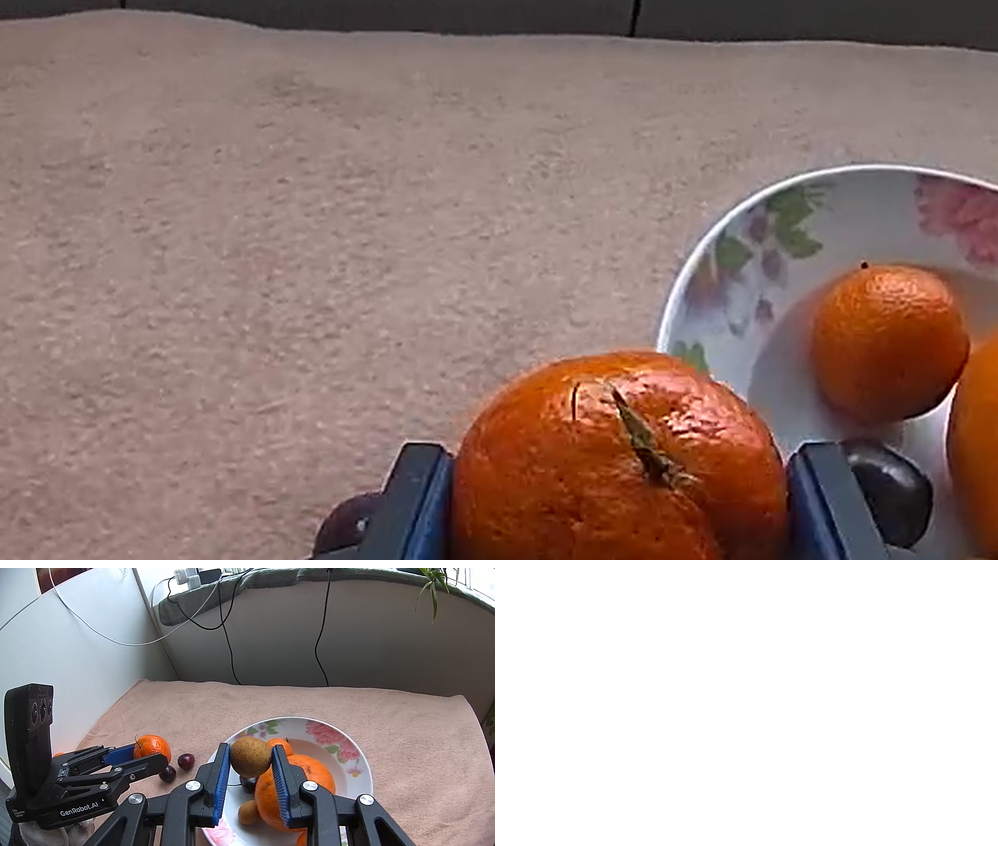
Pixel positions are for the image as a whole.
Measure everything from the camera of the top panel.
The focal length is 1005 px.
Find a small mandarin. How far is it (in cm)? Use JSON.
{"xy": [889, 337], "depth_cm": 22.0}
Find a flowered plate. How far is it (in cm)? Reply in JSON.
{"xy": [970, 215], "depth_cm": 27.2}
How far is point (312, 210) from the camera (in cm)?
24.9
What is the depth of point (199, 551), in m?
0.176
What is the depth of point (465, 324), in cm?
23.5
